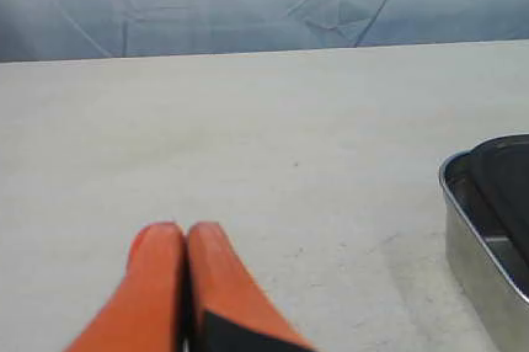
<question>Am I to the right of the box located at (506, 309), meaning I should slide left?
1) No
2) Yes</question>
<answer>1) No</answer>
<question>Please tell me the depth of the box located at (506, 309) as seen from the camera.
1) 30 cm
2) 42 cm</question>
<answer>1) 30 cm</answer>
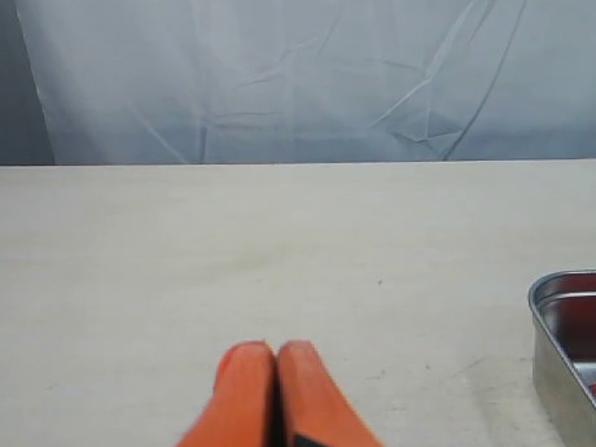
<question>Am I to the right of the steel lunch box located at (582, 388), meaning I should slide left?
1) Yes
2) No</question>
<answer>2) No</answer>
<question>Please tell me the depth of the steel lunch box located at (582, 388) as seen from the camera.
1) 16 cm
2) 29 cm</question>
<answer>2) 29 cm</answer>
